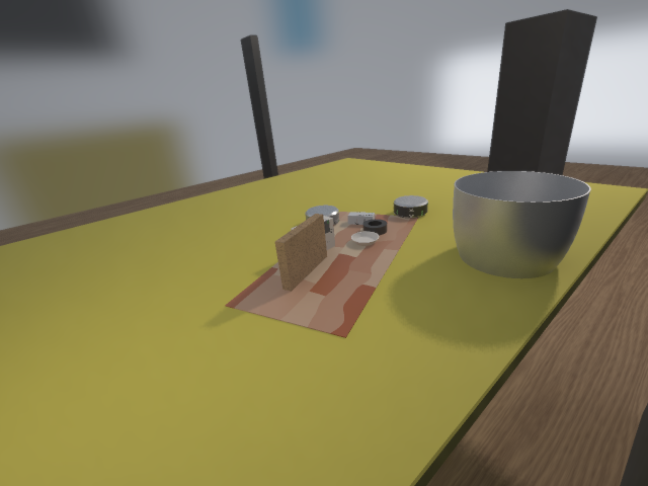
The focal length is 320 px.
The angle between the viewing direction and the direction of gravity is 66 degrees.
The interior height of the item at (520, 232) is 5.2 in.
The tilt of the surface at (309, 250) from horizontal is 90 degrees.
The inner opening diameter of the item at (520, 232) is 7.4 in.
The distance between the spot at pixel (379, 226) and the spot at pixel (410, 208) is 4.7 in.
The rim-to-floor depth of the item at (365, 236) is 0.3 in.
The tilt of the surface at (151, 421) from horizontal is 0 degrees.
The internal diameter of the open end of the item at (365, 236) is 2.2 in.
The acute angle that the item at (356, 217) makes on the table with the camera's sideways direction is 20 degrees.
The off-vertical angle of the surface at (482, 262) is 17 degrees.
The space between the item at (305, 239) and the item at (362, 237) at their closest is 2.8 in.
